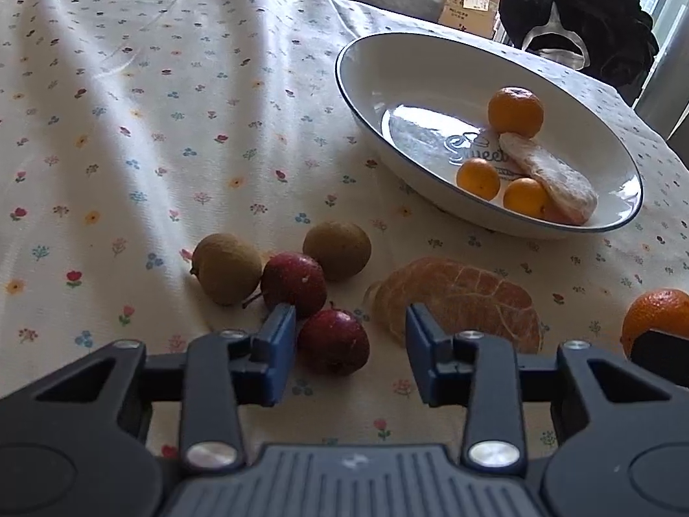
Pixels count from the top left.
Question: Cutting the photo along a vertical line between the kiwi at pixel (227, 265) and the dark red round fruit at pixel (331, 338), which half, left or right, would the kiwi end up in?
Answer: Left.

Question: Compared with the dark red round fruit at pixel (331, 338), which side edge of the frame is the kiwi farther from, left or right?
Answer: Right.

